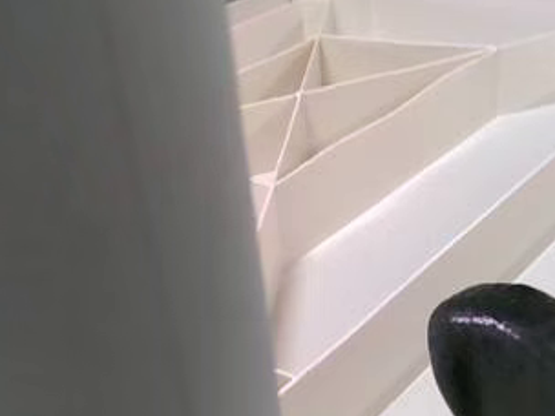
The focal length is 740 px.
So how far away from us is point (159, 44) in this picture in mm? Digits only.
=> 47
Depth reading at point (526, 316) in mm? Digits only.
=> 86
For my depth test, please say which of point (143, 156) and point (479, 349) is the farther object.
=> point (479, 349)
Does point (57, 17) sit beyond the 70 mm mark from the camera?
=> No.
